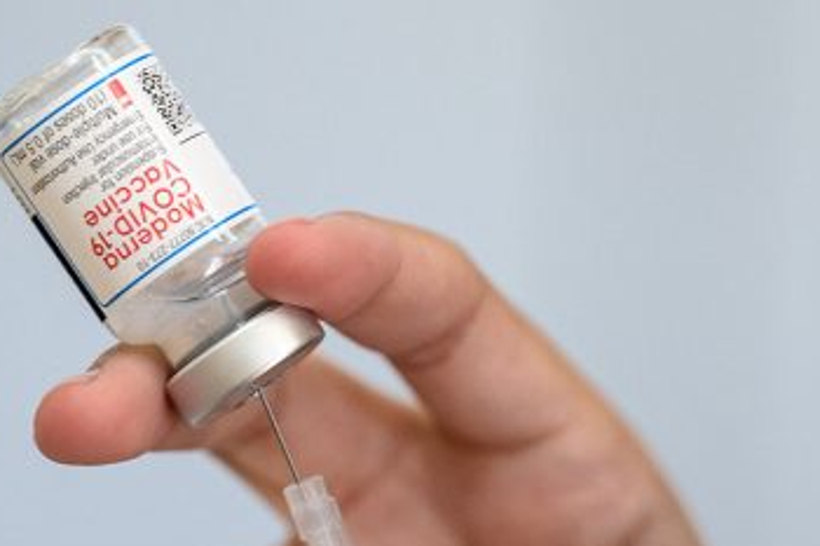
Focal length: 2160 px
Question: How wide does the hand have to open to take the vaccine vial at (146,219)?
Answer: 0.022m.

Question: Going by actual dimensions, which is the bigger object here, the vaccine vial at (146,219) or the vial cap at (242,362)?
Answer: The vaccine vial.

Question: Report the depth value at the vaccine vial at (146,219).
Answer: 0.248m.

